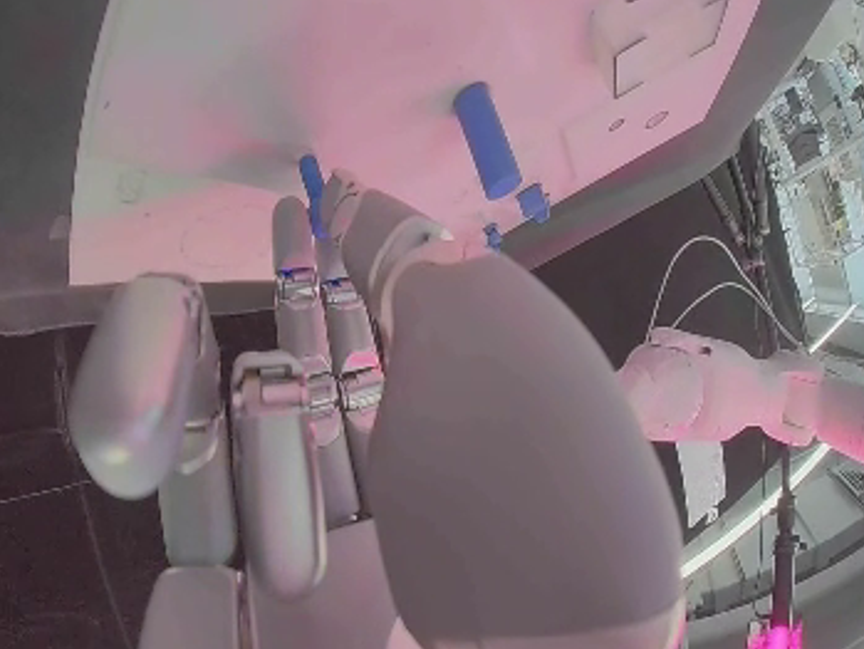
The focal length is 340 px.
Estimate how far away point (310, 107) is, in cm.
12.0
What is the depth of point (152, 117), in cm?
8.7
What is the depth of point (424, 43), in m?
0.111
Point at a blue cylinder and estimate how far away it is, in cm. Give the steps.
Location: (491, 149)
Edge pixels: (467, 88), (507, 194)
Apparent size = √((507 - 467)² + (194 - 88)²) = 113 px
True size ≈ 4.3 cm
Distance from the camera = focal length · true size / apparent size = 340 · 4.3 / 113 = 12.9 cm
